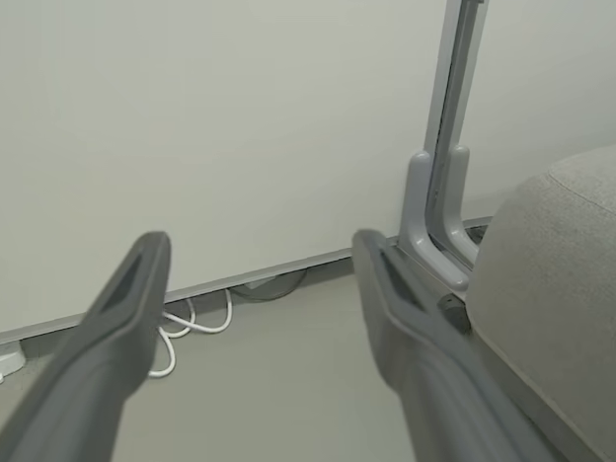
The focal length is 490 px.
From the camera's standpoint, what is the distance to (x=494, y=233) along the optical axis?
1.999 feet

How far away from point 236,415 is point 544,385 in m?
0.39

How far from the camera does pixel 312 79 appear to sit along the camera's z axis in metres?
0.67

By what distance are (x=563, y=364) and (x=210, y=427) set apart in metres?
0.44

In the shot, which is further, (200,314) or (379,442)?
(200,314)

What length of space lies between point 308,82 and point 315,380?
43.4cm

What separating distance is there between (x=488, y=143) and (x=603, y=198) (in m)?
0.41

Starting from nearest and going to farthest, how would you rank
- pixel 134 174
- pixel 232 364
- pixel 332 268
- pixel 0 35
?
pixel 0 35, pixel 134 174, pixel 232 364, pixel 332 268

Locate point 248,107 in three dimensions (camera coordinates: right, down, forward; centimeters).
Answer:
(-8.2, -17.1, 65.6)

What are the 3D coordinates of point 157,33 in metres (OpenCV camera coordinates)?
(-0.180, -0.238, 0.559)

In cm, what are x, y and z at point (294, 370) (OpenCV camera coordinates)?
(-2.0, 21.1, 74.1)

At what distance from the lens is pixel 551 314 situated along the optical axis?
0.53 m

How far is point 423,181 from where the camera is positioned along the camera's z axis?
33.71 inches

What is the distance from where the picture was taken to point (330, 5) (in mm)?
631

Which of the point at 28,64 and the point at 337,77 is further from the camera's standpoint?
the point at 337,77

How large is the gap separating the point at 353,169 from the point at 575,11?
45.4 centimetres

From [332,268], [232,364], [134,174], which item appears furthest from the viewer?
[332,268]

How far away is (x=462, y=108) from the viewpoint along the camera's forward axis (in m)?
0.81

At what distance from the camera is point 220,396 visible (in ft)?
2.28

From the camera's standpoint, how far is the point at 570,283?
1.639ft

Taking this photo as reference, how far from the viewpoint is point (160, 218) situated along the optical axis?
2.244ft

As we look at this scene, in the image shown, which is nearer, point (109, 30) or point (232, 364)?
point (109, 30)

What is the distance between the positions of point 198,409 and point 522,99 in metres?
0.74
